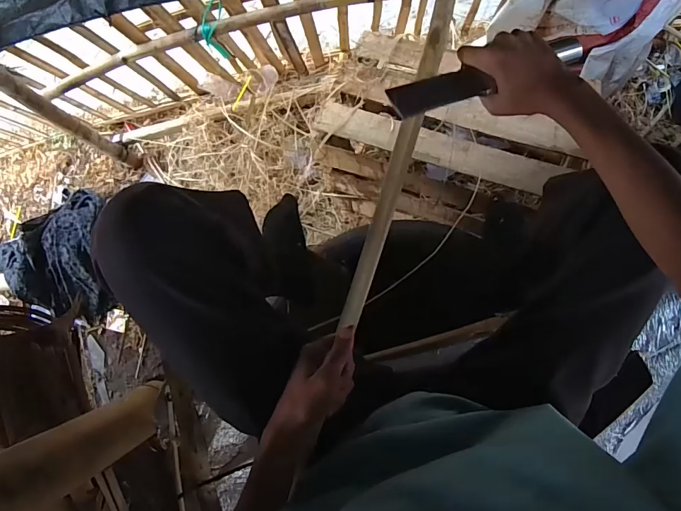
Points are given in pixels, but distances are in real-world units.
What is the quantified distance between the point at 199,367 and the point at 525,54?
44.0 centimetres

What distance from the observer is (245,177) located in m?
1.237

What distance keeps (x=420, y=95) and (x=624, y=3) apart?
31.31 inches

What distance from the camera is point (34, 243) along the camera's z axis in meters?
1.134

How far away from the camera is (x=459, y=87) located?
0.385m

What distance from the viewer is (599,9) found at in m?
0.779

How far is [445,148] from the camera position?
87.4cm

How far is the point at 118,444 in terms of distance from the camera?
0.520 m

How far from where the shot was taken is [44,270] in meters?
1.185

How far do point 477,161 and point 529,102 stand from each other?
19.93 inches

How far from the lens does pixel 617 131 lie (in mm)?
320

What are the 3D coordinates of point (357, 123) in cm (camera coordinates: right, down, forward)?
(3.8, -29.0, 92.6)

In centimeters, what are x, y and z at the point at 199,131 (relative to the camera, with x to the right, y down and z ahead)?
(-43.4, -37.0, 124.0)

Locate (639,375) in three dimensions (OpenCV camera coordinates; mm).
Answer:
(501, 226, 588)

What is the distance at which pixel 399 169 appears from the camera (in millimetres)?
400

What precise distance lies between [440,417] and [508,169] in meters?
0.586

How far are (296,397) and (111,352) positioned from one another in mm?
1179
